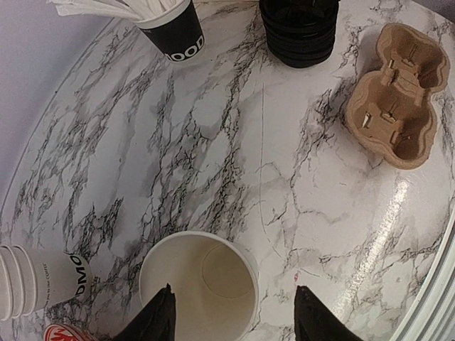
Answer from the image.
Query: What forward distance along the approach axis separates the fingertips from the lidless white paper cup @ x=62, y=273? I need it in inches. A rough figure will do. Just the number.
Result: 4
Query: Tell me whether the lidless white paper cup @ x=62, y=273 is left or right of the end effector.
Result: left
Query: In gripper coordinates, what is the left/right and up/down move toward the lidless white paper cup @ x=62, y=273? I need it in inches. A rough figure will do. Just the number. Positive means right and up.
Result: -8, -5
